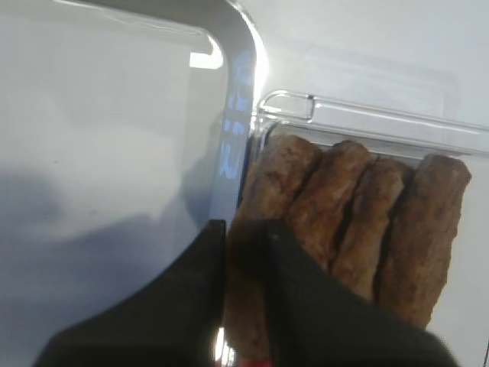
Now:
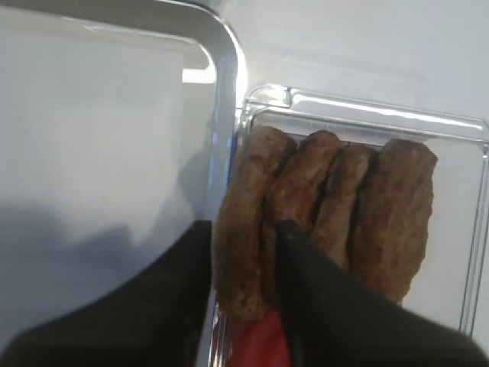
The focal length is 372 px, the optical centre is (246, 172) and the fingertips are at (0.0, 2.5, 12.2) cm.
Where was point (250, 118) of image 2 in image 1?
[263, 131]
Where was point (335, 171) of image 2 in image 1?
[363, 191]
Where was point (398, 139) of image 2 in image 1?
[435, 155]
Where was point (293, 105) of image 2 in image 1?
[313, 117]
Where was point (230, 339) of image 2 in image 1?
out of view
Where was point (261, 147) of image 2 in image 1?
[280, 162]
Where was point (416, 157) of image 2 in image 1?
[457, 177]
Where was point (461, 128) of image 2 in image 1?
out of view
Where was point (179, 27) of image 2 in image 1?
[191, 15]
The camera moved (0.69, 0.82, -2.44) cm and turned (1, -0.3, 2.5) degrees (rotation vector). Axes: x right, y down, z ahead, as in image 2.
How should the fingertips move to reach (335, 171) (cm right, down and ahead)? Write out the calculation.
Match in image 1: (363, 191)
Lens distortion: small
Without the rotation = (363, 191) rotated by (-1, 0.3, -2.5) degrees = (366, 192)
Parallax in x = 366 - 335 = 31 px
Pixels from centre = 366 - 246 = 120 px
Depth = (focal length · move right - pixels from centre · move ahead) / parallax = (372 · 0.69 - 120 · (-2.44)) / 31 = (256.68 - (-292.8)) / 31 = 549.48 / 31 = 17.7 cm
Right of the camera = (x - centre x) · depth / focal length = (335 - 246) · 17.7 / 372 = 4.2 cm
Down from the camera = (y - centre y) · depth / focal length = (171 - 172) · 17.7 / 372 = 0.0 cm
Offset = (right, down, depth) - fingertips = (4.2, 0.0, 17.7) - (0.0, 2.5, 12.2) = (4.2, -2.5, 5.5) cm
Between the fingers? no
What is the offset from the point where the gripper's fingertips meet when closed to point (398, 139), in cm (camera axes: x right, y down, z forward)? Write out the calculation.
Match in image 1: (435, 155)
Lens distortion: small
Without the rotation = (435, 155) rotated by (-1, 0.3, -2.5) degrees = (437, 153)
Parallax in x = 437 - 398 = 39 px
Pixels from centre = 437 - 246 = 191 px
Depth = (focal length · move right - pixels from centre · move ahead) / parallax = (372 · 0.69 - 191 · (-2.44)) / 39 = (256.68 - (-466.04)) / 39 = 722.72 / 39 = 18.5 cm
Right of the camera = (x - centre x) · depth / focal length = (398 - 246) · 18.5 / 372 = 7.6 cm
Down from the camera = (y - centre y) · depth / focal length = (139 - 172) · 18.5 / 372 = -1.6 cm
Offset = (right, down, depth) - fingertips = (7.6, -1.6, 18.5) - (0.0, 2.5, 12.2) = (7.6, -4.1, 6.3) cm
Between the fingers? no
